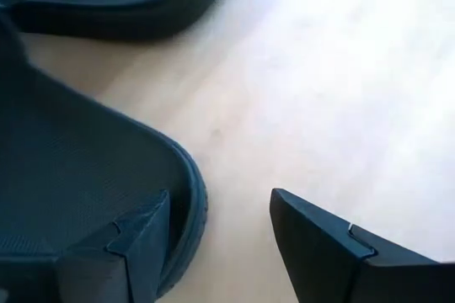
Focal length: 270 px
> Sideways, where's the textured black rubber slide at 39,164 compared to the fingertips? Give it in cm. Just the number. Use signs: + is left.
+9.1
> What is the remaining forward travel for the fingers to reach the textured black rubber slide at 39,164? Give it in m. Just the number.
0.039
